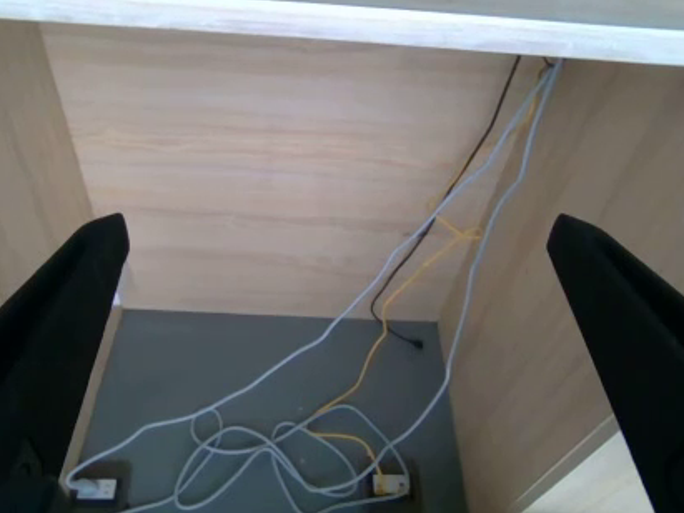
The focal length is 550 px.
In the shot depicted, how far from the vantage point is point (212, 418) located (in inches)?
44.92

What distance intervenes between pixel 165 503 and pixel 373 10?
1030mm

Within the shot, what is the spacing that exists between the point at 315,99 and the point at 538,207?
38.2cm

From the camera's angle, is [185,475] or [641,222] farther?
[185,475]

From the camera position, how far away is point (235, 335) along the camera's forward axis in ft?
4.153

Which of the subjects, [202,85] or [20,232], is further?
[202,85]

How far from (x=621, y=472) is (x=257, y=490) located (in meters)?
0.631

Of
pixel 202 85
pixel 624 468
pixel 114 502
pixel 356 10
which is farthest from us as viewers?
pixel 114 502

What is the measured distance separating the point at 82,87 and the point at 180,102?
153 mm

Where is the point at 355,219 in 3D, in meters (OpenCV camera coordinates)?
(0.025, -0.072, 1.081)

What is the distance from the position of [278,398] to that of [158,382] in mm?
259

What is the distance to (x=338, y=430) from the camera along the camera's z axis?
115.5cm

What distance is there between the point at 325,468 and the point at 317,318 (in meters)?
0.343

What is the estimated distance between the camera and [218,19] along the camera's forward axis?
0.247 metres

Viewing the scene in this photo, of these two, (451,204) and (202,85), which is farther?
(451,204)

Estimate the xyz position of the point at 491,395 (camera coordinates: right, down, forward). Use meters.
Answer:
(0.265, 0.247, 1.021)

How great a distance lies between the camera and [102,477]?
1045 mm

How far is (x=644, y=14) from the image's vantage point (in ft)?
0.896

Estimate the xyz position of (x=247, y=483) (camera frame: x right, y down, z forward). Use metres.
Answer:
(-0.183, 0.437, 1.073)

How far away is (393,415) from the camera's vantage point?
1.191 m

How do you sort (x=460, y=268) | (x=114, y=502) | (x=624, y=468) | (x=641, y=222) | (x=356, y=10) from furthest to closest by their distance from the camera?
(x=460, y=268)
(x=114, y=502)
(x=624, y=468)
(x=641, y=222)
(x=356, y=10)

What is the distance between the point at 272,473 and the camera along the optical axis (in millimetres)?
1089

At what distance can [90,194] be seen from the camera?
1.014 m
